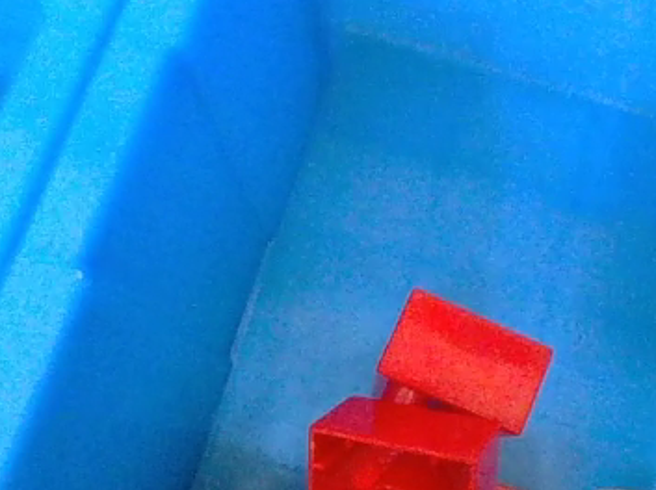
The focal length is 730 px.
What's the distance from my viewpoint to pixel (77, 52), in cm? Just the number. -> 11.4
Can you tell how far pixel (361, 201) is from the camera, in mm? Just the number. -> 221
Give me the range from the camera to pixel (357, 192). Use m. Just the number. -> 0.222
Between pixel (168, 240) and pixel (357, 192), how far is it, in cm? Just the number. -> 9.4
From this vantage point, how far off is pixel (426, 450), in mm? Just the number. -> 127
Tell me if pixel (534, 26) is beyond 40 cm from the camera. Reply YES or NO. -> NO.
